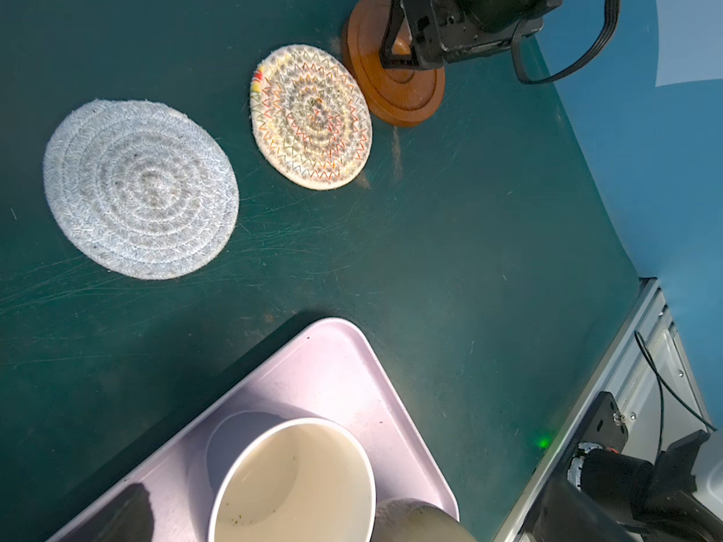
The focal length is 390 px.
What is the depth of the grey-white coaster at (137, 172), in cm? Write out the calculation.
Physical size ≈ 10.3 cm
Opposite edges: (139, 278), (142, 101)
Size in the image = √((142 - 139)² + (278 - 101)²) = 177 px
Depth = focal length × physical size / size in the image = 390 × 10.3 / 177 = 22.7 cm
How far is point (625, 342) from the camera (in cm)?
51.0
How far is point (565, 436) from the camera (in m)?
0.430
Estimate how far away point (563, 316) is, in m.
0.454
